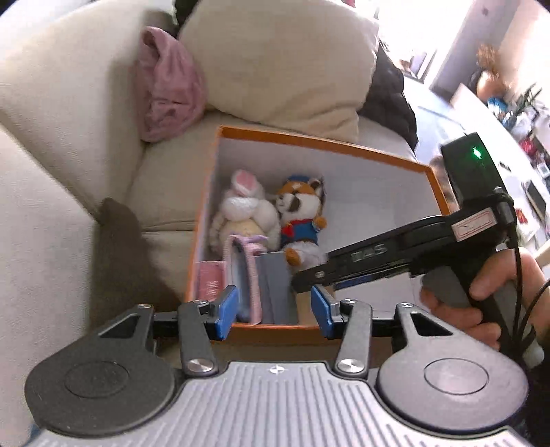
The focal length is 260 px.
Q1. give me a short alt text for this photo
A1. plush toys in an open box on a pale sofa, seen from above a black gripper.

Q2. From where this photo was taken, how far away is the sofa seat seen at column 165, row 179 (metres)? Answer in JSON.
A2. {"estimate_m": 0.347}

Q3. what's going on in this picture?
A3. an open box holding a couple of plush toys and a few other small items sits on a light-coloured sofa, with a hand holding a black device on the right and dark gripper parts along the bottom.

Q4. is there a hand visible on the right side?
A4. yes, a hand is holding a black device there.

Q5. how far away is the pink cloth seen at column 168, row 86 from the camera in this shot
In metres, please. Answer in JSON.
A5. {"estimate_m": 0.333}

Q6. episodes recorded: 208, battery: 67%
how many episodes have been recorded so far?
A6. 208 episodes

